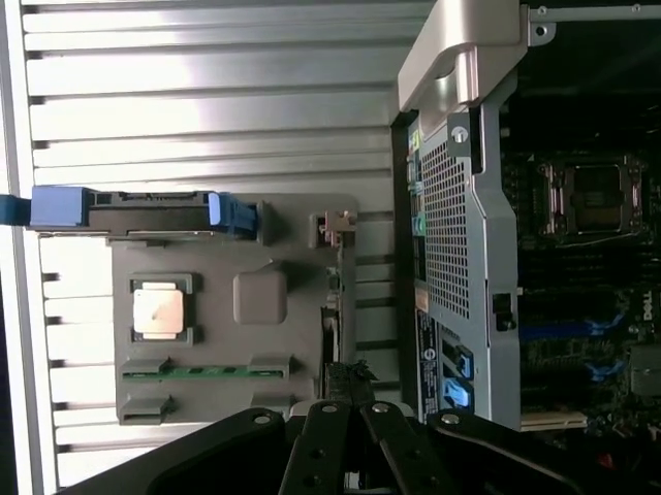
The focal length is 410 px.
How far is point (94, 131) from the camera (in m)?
0.367
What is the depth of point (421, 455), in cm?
8.4
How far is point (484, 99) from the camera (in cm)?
22.0
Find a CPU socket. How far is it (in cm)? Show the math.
Position in the image: (593, 191)
Opposite edges: (547, 199), (641, 197)
Size in pixels = √((641 − 547)² + (199 − 197)²) = 94 px
Physical size ≈ 8.7 cm
Depth = focal length × physical size ÷ size in pixels = 410 × 8.7 ÷ 94 = 37.9 cm
